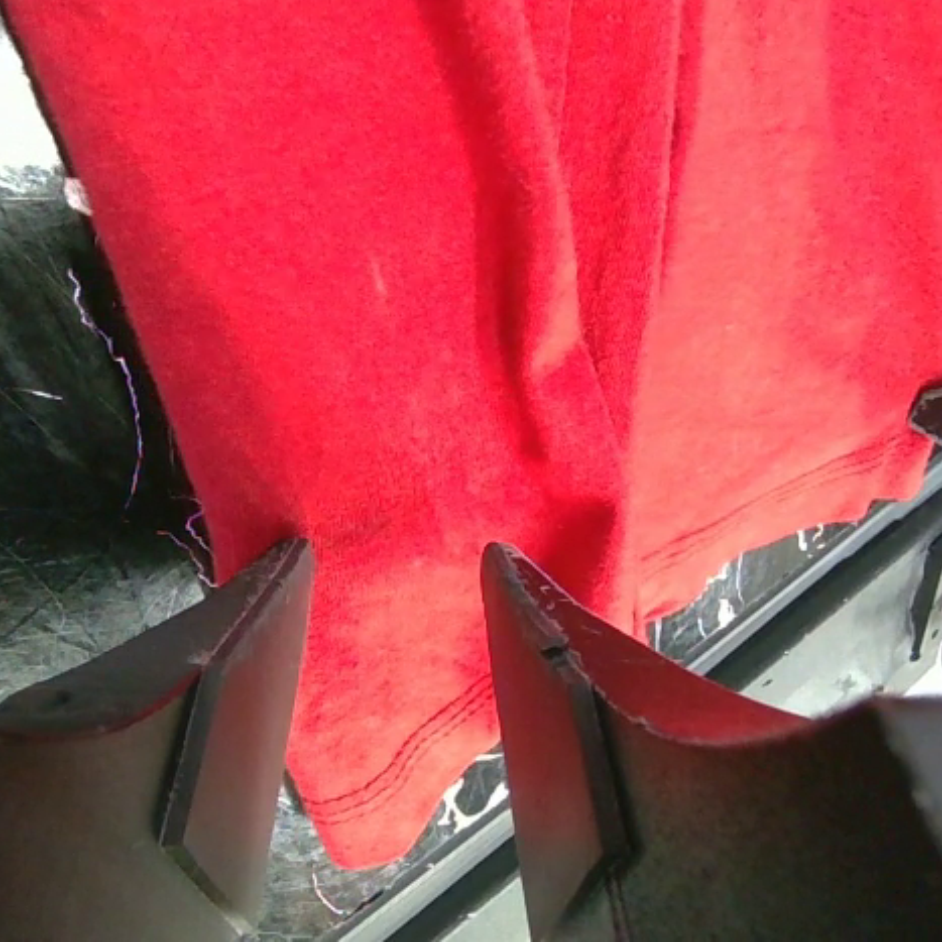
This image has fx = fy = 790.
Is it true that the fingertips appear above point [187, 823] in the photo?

yes

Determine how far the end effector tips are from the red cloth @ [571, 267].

roughly 6.9 cm

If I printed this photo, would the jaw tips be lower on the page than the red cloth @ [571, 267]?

yes

